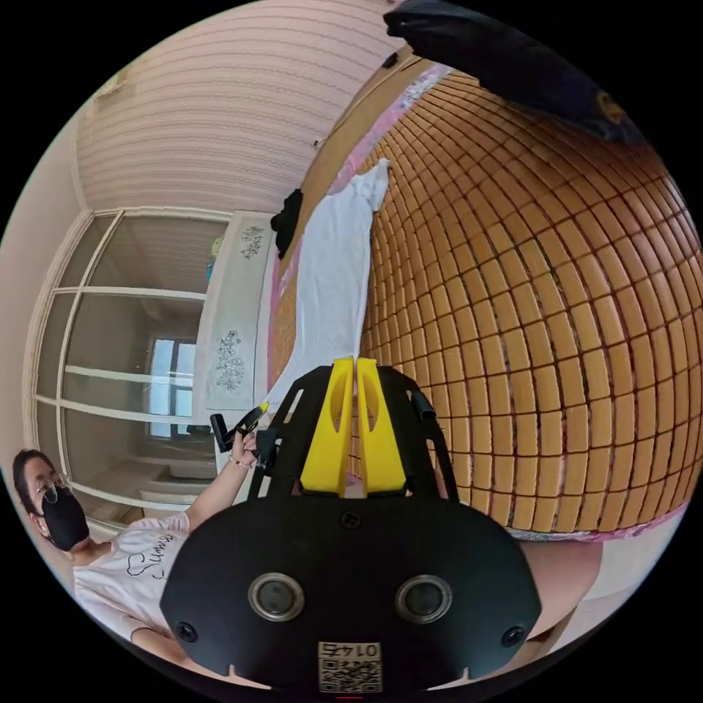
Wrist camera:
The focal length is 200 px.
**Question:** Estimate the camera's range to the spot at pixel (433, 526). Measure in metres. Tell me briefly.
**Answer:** Approximately 0.041 m.

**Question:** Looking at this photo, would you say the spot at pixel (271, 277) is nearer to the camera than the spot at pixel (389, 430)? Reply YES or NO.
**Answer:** NO.

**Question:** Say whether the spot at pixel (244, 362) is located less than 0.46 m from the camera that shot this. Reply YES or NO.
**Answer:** NO.

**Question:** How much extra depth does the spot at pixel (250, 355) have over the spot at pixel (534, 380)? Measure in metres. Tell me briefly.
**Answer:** Depth difference is 1.031 m.

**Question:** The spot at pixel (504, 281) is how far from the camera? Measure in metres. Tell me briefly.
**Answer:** Looks like 0.145 m.

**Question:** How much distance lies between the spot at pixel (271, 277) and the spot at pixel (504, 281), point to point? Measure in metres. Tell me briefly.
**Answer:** That's roughly 1.408 m.

